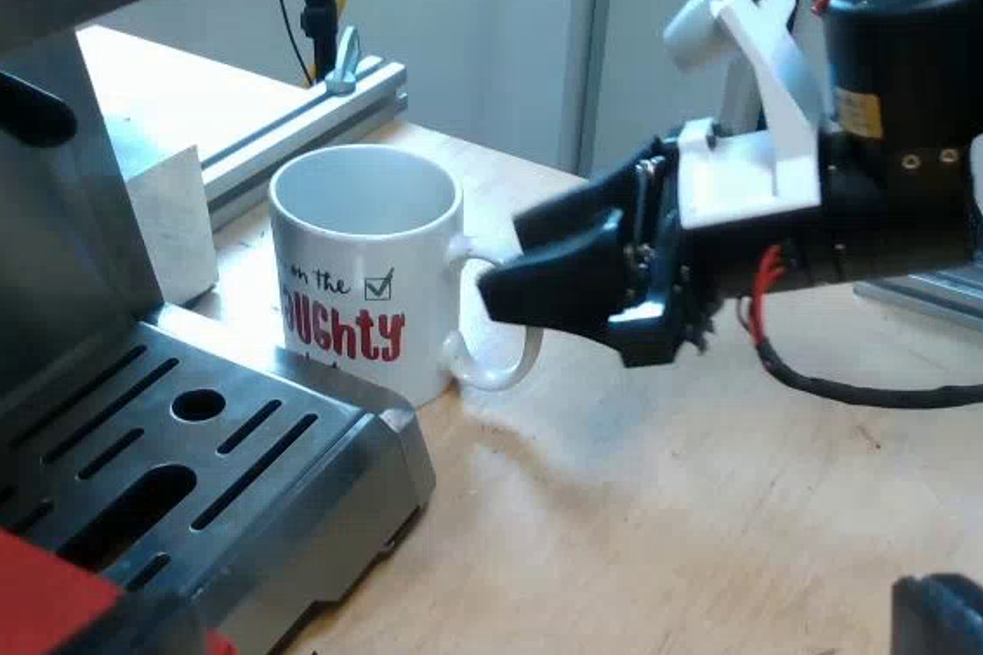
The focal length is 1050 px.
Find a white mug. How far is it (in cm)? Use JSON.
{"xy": [374, 251], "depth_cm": 41.6}
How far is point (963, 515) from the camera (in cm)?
45.3
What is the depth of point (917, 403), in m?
0.495
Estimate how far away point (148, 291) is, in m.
0.428
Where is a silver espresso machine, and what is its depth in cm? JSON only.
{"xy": [204, 466], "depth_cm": 36.1}
